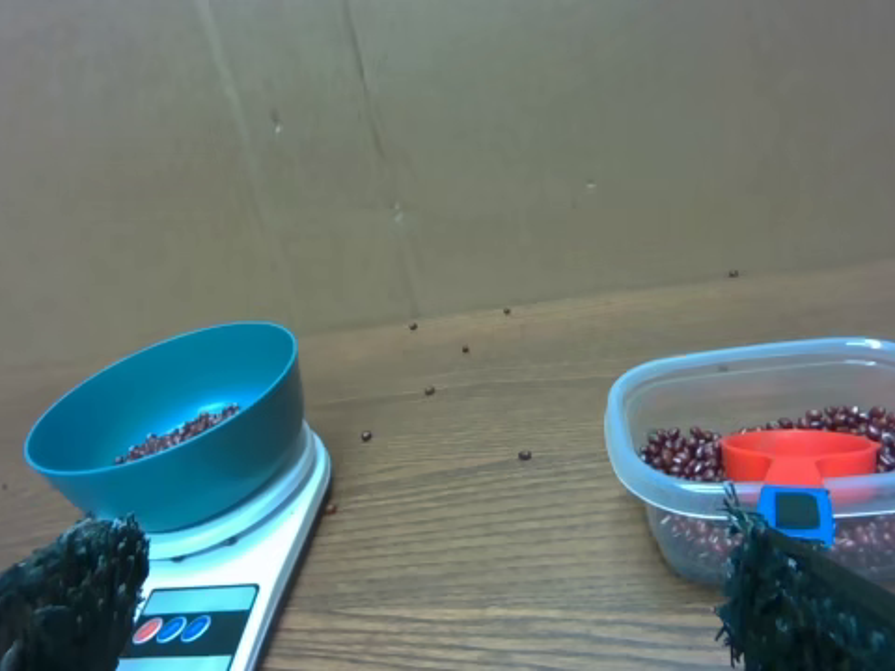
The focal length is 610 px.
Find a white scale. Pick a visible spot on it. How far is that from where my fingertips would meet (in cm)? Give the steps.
Where the fingertips would meet: pixel (441, 555), depth ≈ 9.5 cm
White scale: pixel (220, 561), depth ≈ 34.1 cm
Ahead = object depth - fingertip depth = 34.1 - 9.5 = 24.6 cm
Right of the fingertips ≈ -12.5 cm
Down from the fingertips ≈ 9.5 cm
Straight-line distance = sqrt(ahead^2 + right^2 + down^2) = sqrt(24.6^2 + (-12.5)^2 + 9.5^2) = 29.2 cm
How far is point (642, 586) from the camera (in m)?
0.295
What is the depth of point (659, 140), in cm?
53.9
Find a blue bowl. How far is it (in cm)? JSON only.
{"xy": [226, 364], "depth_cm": 45.4}
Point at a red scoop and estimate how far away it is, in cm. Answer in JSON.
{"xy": [823, 459], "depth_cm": 25.6}
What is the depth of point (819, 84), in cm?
49.9
